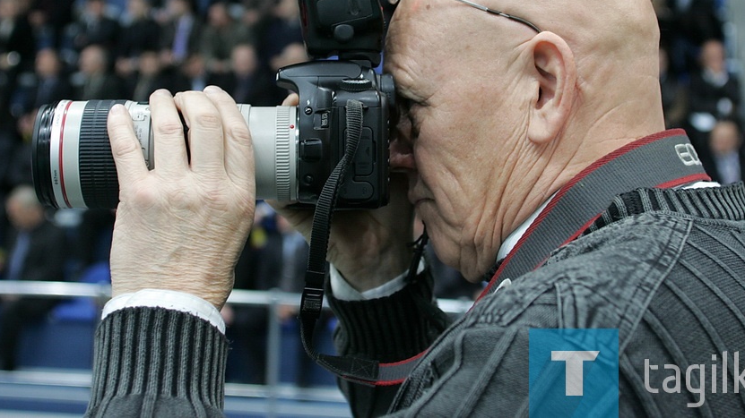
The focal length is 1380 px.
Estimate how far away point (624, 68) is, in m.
0.87
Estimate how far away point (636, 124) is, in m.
0.88
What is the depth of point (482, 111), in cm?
88.2
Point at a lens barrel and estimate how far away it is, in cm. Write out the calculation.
Pixel: (93, 161)
Edges: (34, 154), (296, 149)
Apparent size = √((296 - 34)² + (154 - 149)²) = 262 px
True size ≈ 17.0 cm
Depth = focal length × true size / apparent size = 1380 × 17.0 / 262 = 89.5 cm
